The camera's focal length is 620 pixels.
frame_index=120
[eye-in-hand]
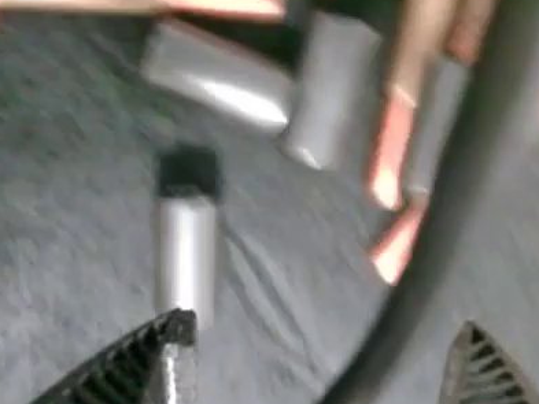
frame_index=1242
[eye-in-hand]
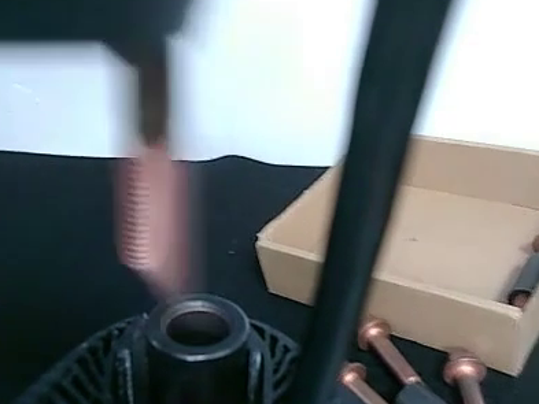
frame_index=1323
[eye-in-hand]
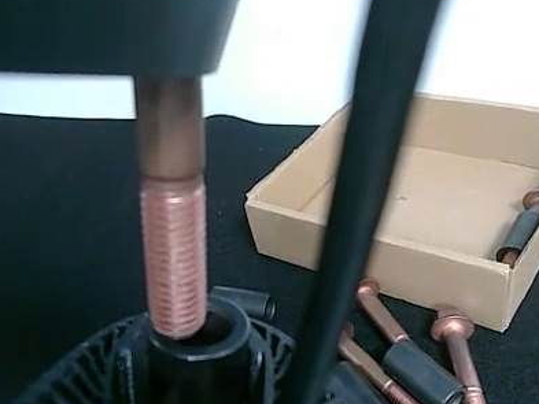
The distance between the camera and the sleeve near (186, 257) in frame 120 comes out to 16.3 centimetres.
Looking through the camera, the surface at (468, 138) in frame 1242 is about 44.6 centimetres away.
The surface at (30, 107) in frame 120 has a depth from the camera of 15.8 centimetres.
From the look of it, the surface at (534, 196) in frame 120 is 18.5 centimetres from the camera.
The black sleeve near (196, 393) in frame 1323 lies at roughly 11.0 centimetres from the camera.
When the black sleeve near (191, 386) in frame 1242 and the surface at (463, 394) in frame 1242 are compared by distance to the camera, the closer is the black sleeve near (191, 386) in frame 1242.
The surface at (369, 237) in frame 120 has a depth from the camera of 18.0 centimetres.
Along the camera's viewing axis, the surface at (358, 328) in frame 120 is 18.6 centimetres out.
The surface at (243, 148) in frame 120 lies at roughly 16.9 centimetres from the camera.
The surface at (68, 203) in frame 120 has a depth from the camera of 16.4 centimetres.
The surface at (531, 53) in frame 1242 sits 40.5 centimetres from the camera.
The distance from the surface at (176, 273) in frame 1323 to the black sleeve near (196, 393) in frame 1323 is 2.4 centimetres.
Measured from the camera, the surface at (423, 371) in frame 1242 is 30.0 centimetres away.
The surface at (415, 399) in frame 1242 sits 26.6 centimetres from the camera.
